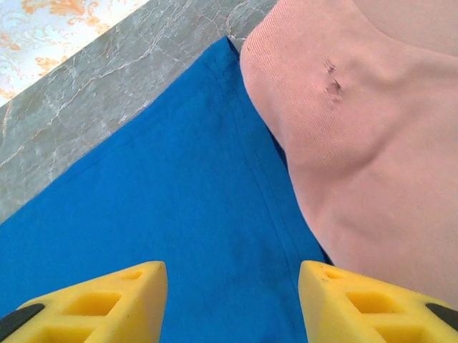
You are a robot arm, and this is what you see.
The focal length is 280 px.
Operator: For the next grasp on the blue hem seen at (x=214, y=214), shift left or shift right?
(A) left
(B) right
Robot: A
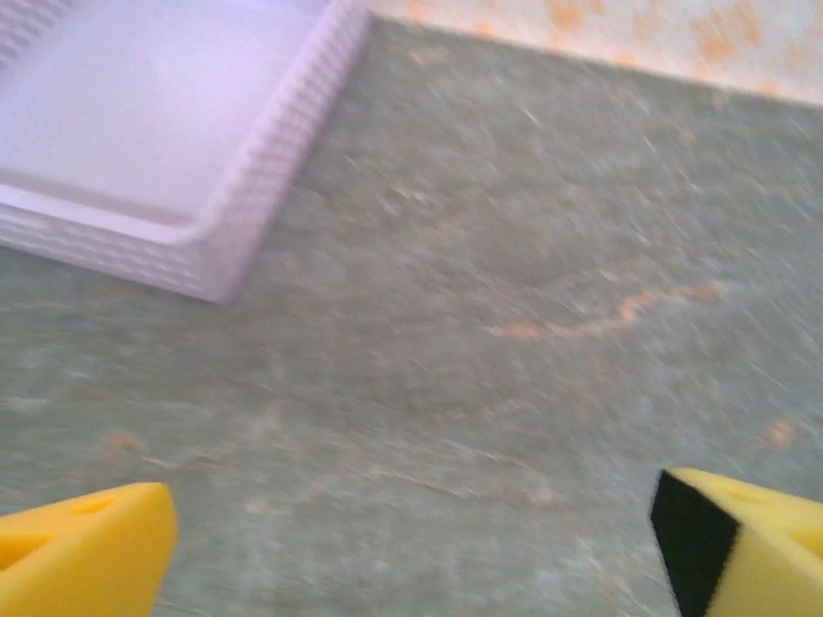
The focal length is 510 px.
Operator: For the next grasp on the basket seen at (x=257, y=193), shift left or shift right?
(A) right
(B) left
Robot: B
